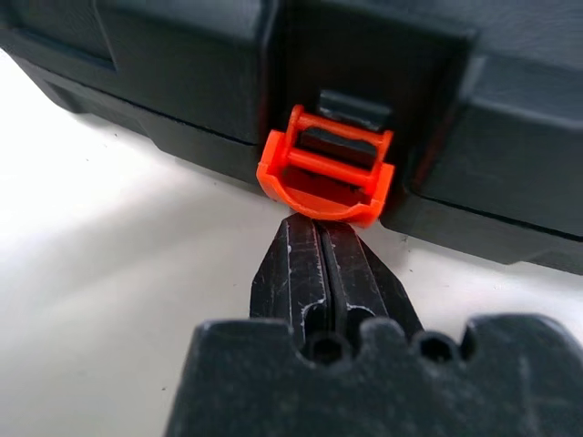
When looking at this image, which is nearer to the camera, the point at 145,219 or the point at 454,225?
the point at 454,225

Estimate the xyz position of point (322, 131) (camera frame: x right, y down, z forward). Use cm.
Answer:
(0.7, -1.8, 7.8)

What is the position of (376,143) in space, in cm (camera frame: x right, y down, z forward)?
(1.8, -1.5, 7.4)

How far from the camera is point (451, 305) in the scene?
9.7 cm

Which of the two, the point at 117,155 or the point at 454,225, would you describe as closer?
the point at 454,225

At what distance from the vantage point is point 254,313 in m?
0.069

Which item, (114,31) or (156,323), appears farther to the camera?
(156,323)

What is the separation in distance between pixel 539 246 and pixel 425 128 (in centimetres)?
4.0

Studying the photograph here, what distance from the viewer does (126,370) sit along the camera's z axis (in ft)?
0.298

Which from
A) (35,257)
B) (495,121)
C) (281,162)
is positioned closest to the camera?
(495,121)

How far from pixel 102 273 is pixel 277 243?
0.053 m

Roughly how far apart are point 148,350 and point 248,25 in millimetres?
80

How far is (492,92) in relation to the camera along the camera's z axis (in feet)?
0.186

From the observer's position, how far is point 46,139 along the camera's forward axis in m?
0.122

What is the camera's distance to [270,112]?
7.7 cm

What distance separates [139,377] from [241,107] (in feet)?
0.231

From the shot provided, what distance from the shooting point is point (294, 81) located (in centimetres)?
7.5

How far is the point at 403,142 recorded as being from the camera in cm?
7.8

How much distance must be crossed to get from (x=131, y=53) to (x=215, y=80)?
0.019m

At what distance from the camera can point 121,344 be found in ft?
0.307

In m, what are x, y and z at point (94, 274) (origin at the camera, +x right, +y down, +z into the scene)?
(-0.055, 0.016, 0.102)

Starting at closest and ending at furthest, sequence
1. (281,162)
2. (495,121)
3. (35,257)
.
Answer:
(495,121) < (281,162) < (35,257)

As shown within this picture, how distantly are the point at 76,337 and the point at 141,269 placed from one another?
23mm
